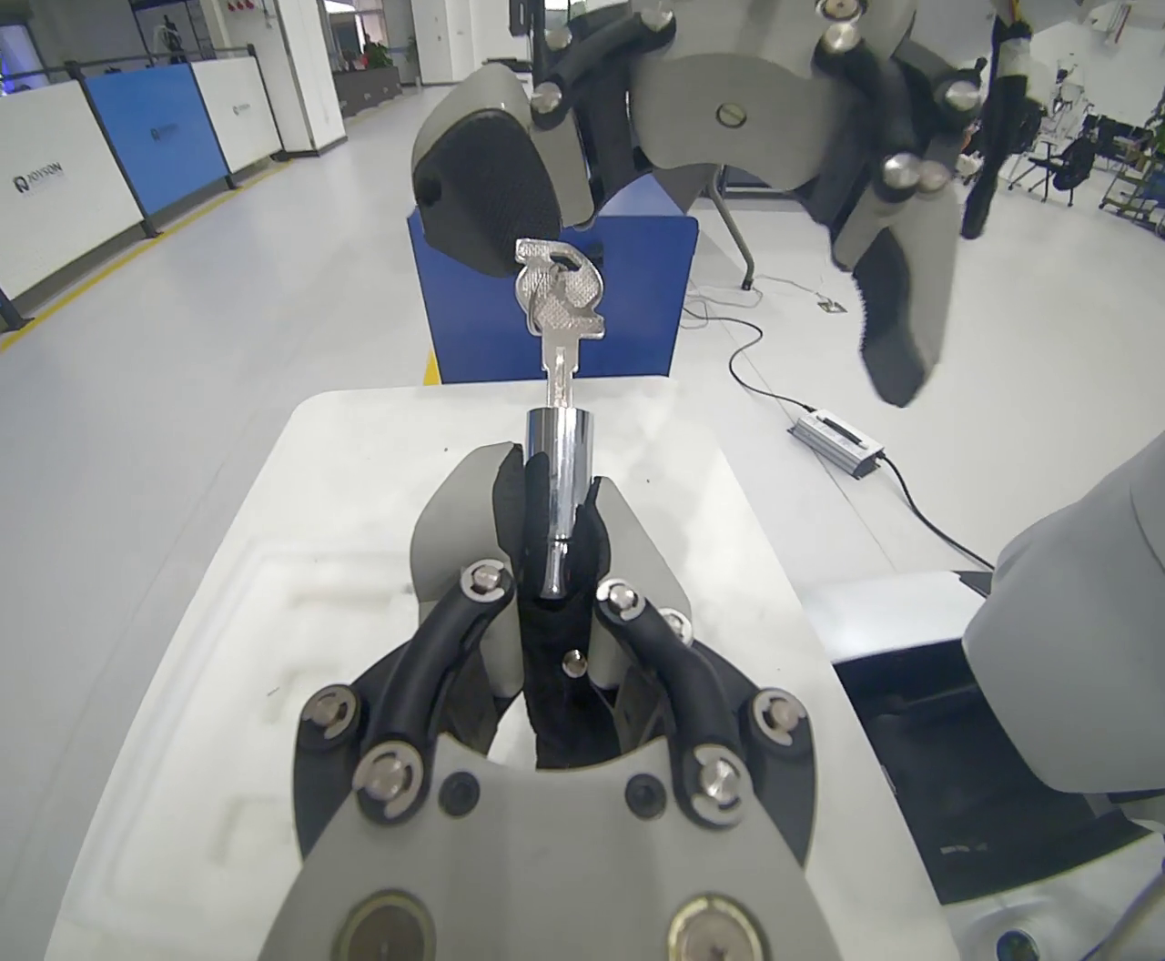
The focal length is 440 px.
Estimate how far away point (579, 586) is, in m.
0.10
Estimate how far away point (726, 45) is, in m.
0.10
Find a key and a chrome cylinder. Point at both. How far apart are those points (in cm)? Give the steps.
Key: pixel (560, 298), depth ≈ 12.6 cm
Chrome cylinder: pixel (556, 431), depth ≈ 11.6 cm
Difference in the image plane ≈ 4.0 cm
Depth difference = 12.6 - 11.6 = 1.0 cm
Total distance = √(difference in the image plane² + depth difference²) = √(4.0² + 1.0²) = 4.1 cm
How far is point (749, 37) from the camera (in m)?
0.10
